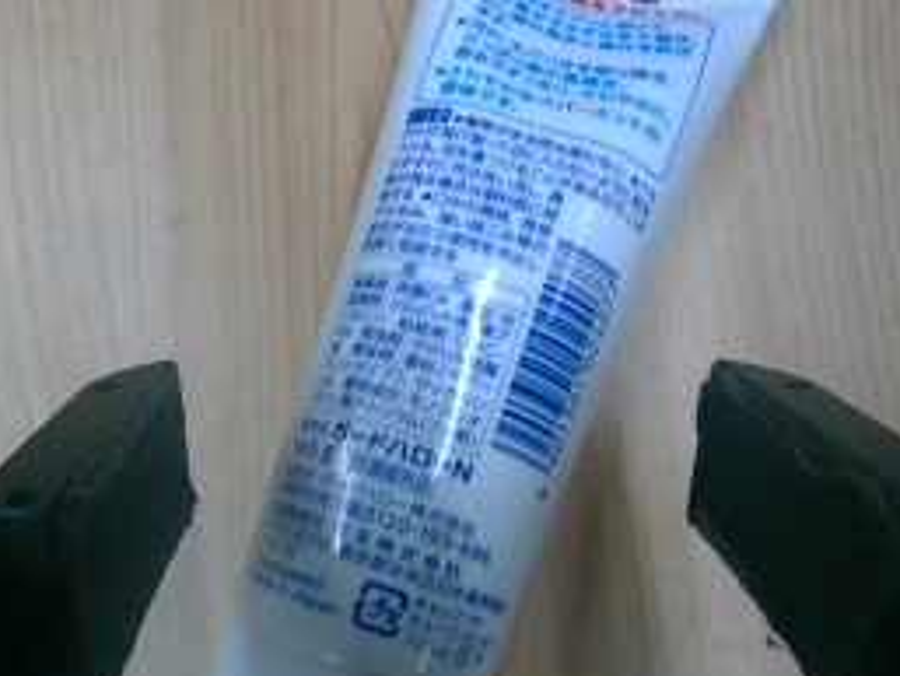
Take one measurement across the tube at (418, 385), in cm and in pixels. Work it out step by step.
Physical span ~ 4.3 cm
Opposite edges: (319, 343), (577, 452)
Apparent span = sqrt((577 - 319)**2 + (452 - 343)**2) = 280 px
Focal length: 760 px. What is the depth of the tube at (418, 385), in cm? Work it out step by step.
Depth = focal length * physical span / apparent span = 760 * 4.3 / 280 = 11.7 cm
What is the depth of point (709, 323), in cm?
13.2
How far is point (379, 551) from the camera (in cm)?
10.9
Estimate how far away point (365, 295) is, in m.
0.12
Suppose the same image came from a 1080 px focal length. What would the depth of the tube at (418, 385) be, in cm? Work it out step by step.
Depth = focal length * physical span / apparent span = 1080 * 4.3 / 280 = 16.6 cm
